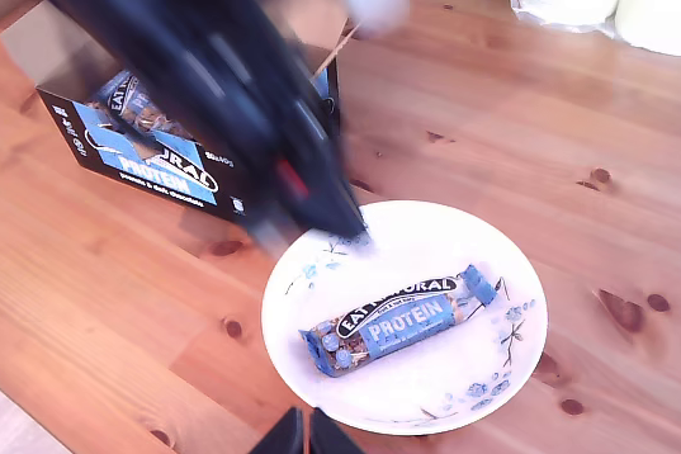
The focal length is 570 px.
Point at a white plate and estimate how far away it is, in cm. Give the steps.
Location: (447, 381)
Opposite edges: (282, 377), (529, 262)
Size in the image = sqrt((529 - 282)**2 + (377 - 262)**2) = 272 px
True size ~ 19.2 cm
Distance = focal length * true size / size in the image = 570 * 19.2 / 272 = 40.2 cm
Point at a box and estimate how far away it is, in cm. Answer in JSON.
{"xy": [52, 48], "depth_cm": 52.9}
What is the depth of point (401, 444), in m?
0.383
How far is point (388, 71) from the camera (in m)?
0.605
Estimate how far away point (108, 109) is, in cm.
52.3
